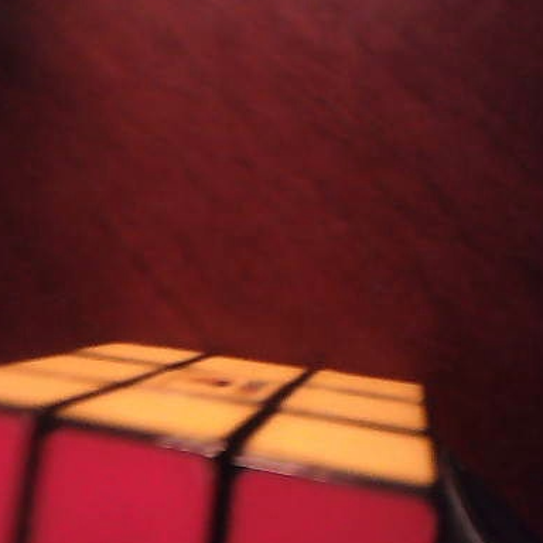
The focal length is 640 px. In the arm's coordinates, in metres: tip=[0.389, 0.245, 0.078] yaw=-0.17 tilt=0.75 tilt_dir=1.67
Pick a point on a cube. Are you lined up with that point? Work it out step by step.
Cube: at (166, 454)
Spot straight below the gripper: (182, 461)
Offset right in the picture: about 0.011 m (measured in the arm's xy plane; from this camera angle, the point appears left of the landing spot)
Offset up in the picture: about 0.008 m
Picture right, in the arm's axes = (cos(yaw), sin(yaw)) = (cos(-0.17), sin(-0.17)) = (0.986, -0.169)
Picture up, in the arm's axes = (-sin(yaw), cos(yaw)) = (0.169, 0.986)
Move = offset right * picture right + offset up * picture up = 0.011 * (0.986, -0.169) + 0.008 * (0.169, 0.986) = (0.012, 0.006) m
New position = tip + move = (0.389, 0.245) + (0.012, 0.006) = (0.401, 0.251) m
Distance to move = sqrt(0.012^2 + 0.006^2) = 0.013 m
Lined up (within 0.02 m)? 0.013 < 0.02, so yes
